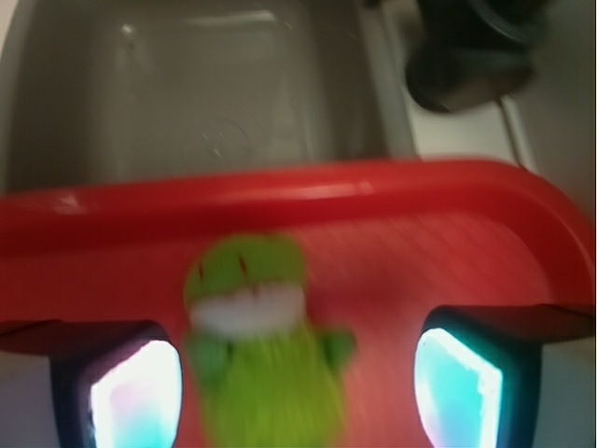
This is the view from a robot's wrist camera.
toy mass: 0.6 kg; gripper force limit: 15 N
Where along the depth axis is the spot at x=220, y=412, counting from the camera? No need to be exact. -> 74 millimetres
If I'm looking through this camera, how far away is the spot at x=352, y=208? No need to be exact. -> 111 millimetres
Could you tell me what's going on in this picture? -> Two glowing gripper fingers are positioned on either side of a green toy in a red container, with a grey bin behind it.
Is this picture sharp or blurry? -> Blurry and rather dim
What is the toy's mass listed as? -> The toy's mass is listed as 0.6 kg.
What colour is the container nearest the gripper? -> The container nearest the gripper is red.
